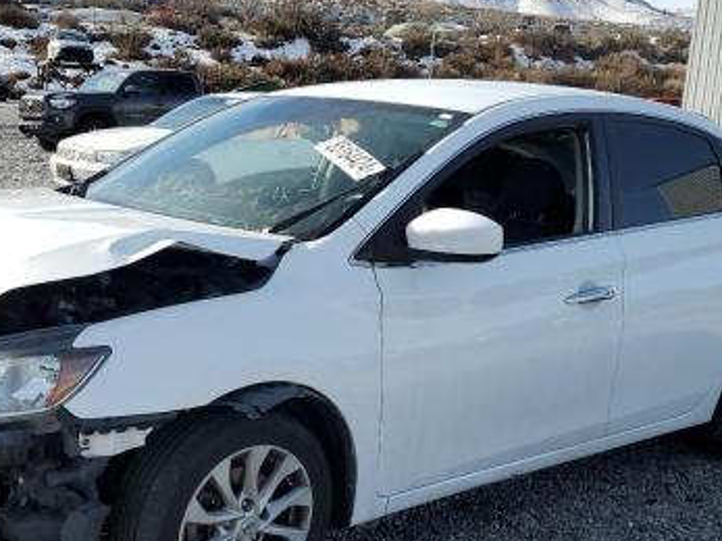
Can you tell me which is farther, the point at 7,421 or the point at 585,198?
the point at 585,198

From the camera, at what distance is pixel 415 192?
3829mm

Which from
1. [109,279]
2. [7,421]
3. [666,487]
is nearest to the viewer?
[7,421]

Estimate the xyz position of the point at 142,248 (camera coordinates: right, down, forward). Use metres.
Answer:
(-0.64, -0.06, 3.30)

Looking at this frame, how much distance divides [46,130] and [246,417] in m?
18.3

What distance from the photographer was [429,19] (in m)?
73.3

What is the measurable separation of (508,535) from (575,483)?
72 centimetres

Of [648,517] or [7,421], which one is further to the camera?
[648,517]

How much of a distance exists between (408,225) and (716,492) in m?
2.18

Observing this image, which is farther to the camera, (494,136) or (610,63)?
(610,63)

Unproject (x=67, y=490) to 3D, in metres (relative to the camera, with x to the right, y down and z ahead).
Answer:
(-0.80, 0.60, 3.02)

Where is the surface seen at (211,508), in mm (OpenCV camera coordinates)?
(-446, 708, 3313)

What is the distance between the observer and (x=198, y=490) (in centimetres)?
321

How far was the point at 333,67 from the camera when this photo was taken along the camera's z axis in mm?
46697

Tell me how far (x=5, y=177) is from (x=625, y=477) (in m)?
12.2

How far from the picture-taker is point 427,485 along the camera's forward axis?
385 cm

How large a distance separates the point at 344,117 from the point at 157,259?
1192mm

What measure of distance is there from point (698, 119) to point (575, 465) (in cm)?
165

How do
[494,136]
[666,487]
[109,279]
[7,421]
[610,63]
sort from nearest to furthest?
[7,421], [109,279], [494,136], [666,487], [610,63]

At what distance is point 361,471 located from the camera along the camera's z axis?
3613mm

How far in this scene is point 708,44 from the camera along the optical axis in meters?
21.5

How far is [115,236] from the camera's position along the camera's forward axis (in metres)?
3.37

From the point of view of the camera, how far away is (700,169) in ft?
16.6
